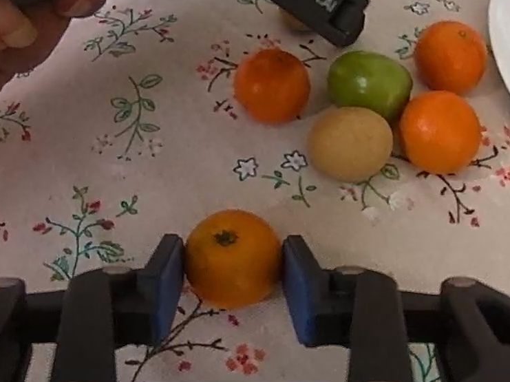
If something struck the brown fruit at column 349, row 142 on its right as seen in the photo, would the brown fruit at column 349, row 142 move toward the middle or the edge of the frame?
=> the middle
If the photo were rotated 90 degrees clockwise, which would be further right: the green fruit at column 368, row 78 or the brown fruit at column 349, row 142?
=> the green fruit
